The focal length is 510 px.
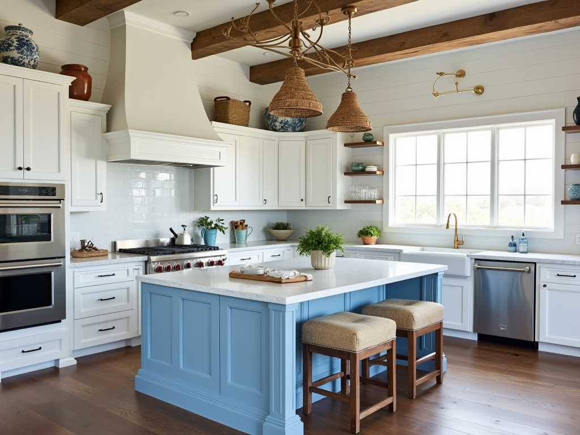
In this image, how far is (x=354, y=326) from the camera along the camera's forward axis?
3.13 meters

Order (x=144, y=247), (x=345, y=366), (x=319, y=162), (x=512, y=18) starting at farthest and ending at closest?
(x=319, y=162)
(x=144, y=247)
(x=512, y=18)
(x=345, y=366)

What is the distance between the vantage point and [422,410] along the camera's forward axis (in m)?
3.43

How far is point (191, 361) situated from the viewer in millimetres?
3453

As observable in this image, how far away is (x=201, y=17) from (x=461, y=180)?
339 cm

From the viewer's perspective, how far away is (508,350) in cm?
491

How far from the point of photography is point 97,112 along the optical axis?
487 cm

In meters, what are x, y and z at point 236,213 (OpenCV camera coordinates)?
(-0.70, -0.05, 6.71)

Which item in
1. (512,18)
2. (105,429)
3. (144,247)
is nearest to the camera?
(105,429)

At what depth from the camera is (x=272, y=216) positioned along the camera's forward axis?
7.31 meters

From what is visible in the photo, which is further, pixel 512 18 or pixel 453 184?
pixel 453 184

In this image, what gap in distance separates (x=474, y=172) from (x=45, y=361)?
4.76m

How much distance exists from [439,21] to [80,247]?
13.7ft

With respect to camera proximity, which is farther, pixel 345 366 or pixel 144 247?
pixel 144 247

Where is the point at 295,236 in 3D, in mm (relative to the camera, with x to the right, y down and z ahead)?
(78, 275, 7418)

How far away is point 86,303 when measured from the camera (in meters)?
4.55

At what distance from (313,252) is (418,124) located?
9.54 ft

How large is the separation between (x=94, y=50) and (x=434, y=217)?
13.7 feet

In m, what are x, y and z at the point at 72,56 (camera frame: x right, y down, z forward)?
(-2.10, -1.56, 4.95)

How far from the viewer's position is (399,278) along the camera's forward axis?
12.0 ft

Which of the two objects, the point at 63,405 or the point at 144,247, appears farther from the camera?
the point at 144,247

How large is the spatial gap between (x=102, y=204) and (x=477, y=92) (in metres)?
4.14

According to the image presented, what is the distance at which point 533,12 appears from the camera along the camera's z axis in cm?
454
